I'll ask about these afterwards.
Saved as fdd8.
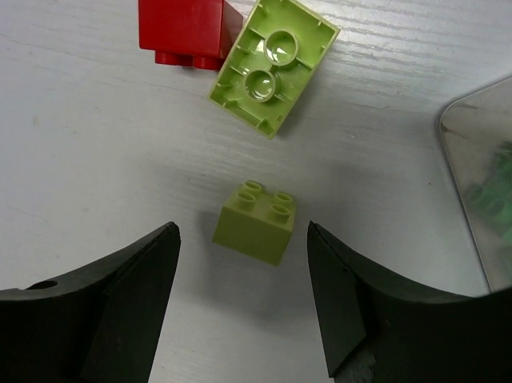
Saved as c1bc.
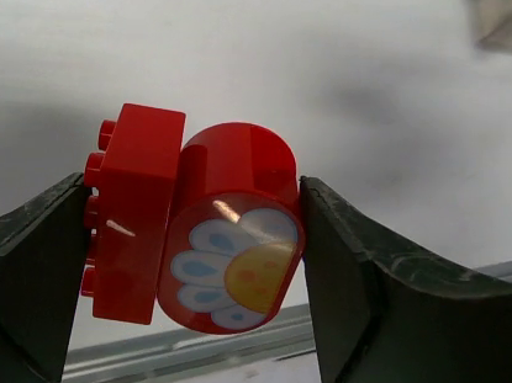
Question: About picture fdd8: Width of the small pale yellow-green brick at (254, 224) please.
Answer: About 3.1 centimeters across.

